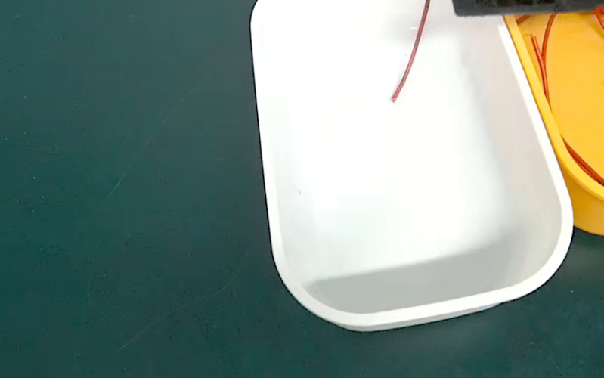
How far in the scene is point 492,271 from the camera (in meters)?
0.301

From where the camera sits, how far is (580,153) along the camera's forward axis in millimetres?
339

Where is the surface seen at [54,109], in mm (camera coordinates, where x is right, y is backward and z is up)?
(-193, -428, 58)

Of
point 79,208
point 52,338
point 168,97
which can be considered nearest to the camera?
point 52,338

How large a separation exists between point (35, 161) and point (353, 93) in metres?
0.245

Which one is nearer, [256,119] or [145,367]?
[145,367]

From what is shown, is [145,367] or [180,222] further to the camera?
[180,222]

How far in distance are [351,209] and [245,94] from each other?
0.420 ft

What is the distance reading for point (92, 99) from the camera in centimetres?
42.7

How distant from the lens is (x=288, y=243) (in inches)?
11.16

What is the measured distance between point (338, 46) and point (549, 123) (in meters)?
0.179

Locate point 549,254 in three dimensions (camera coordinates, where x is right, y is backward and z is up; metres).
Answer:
(0.131, -0.253, -0.032)

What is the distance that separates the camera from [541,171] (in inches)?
11.01

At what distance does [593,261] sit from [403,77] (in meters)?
0.183

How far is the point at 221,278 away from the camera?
1.120 ft

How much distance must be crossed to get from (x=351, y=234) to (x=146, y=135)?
177mm

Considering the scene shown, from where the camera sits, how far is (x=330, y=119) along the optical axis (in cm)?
38.2

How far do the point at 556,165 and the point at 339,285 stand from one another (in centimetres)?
14.6

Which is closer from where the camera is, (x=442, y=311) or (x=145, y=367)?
(x=442, y=311)

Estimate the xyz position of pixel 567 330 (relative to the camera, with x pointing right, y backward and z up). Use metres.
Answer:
(0.164, -0.292, -0.081)

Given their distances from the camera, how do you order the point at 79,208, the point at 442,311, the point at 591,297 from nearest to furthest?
1. the point at 442,311
2. the point at 591,297
3. the point at 79,208

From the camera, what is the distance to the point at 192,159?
38.7 cm

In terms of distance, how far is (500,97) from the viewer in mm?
325
